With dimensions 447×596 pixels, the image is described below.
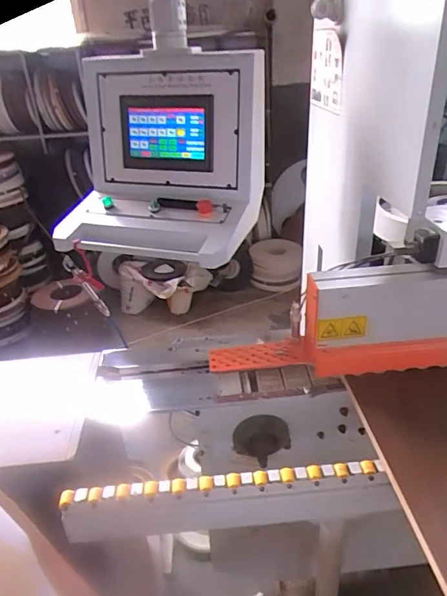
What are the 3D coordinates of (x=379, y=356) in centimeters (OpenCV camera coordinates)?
(33.0, 12.4, 94.1)

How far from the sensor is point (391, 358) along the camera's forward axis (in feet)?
3.12

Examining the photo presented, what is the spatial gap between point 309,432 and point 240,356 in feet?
0.85

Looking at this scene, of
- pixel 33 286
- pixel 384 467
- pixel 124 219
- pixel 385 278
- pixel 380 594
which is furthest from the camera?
pixel 33 286

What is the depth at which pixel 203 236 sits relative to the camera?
103.7cm

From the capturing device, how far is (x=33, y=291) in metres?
2.62

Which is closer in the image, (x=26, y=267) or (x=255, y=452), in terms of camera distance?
(x=255, y=452)

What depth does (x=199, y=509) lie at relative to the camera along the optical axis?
793mm

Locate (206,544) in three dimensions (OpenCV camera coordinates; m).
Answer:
(-0.060, 0.862, 1.555)

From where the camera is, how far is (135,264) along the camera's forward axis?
2.84 m

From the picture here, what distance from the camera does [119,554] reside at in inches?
63.51

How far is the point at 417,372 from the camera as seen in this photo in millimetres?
983

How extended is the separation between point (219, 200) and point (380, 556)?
1109mm

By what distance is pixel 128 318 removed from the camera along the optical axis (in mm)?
2926

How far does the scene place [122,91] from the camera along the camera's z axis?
112.1 centimetres

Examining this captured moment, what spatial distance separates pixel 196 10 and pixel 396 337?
2.21 metres

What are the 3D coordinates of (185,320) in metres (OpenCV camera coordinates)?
(-0.245, 0.144, 2.880)

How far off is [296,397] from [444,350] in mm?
331

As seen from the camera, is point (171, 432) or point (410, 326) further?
point (171, 432)

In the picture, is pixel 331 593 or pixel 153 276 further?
pixel 153 276

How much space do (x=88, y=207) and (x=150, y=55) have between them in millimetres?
406

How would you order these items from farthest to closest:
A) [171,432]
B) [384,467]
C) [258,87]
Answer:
1. [171,432]
2. [258,87]
3. [384,467]

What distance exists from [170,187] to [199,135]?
0.16 meters
